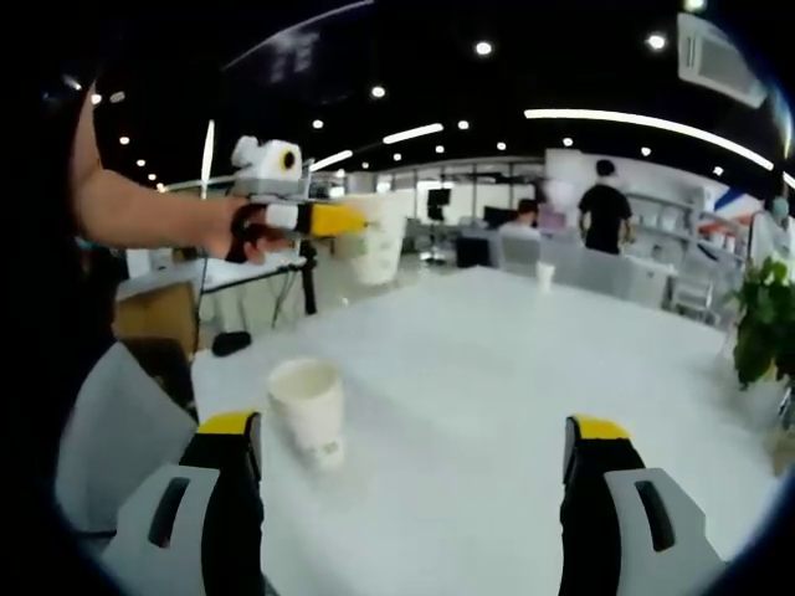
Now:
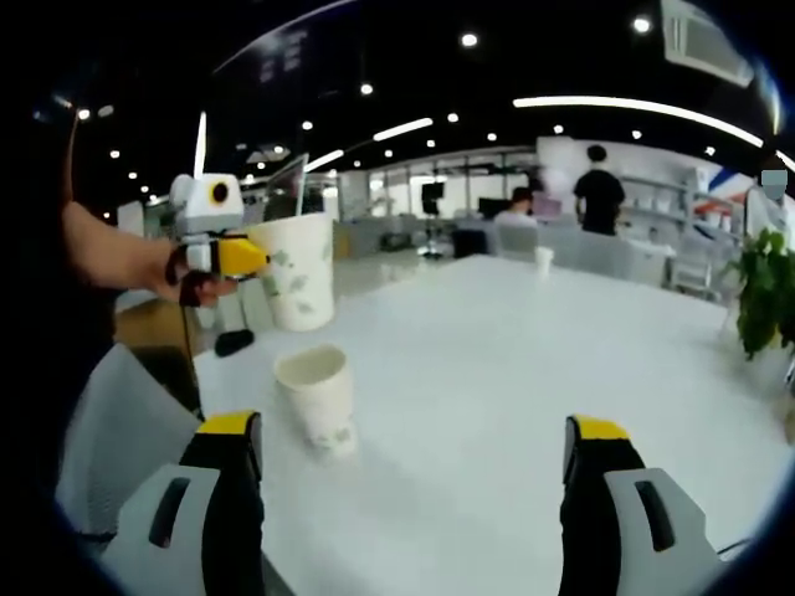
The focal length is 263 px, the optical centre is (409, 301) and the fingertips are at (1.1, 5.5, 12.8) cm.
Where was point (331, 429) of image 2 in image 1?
[321, 442]
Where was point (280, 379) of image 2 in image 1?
[272, 391]
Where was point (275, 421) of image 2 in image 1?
[269, 427]
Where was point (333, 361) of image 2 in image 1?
[324, 378]
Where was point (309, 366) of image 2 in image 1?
[301, 382]
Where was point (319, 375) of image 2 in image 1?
[310, 391]
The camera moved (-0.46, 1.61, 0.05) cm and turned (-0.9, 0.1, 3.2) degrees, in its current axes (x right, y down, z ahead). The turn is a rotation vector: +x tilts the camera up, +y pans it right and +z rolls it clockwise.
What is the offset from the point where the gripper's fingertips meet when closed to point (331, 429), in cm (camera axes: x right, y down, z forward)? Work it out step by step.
In image 1: (321, 442)
Lens distortion: too large to triangulate
Depth by eye ~ 22.2 cm
Right of the camera ~ -7.4 cm
Down from the camera ~ 12.2 cm
From the fingertips = (right, down, depth) - fingertips = (-7.4, 12.2, 22.2) - (1.1, 5.5, 12.8) = (-8.5, 6.7, 9.4) cm
Between the fingers? no
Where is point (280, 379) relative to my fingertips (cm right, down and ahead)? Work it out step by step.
In image 1: (272, 391)
Lens distortion: too large to triangulate
Depth by eye ~ 20.9 cm
Right of the camera ~ -11.7 cm
Down from the camera ~ 7.0 cm
From the fingertips = (right, down, depth) - fingertips = (-11.7, 7.0, 20.9) - (1.1, 5.5, 12.8) = (-12.8, 1.5, 8.1) cm
Between the fingers? no
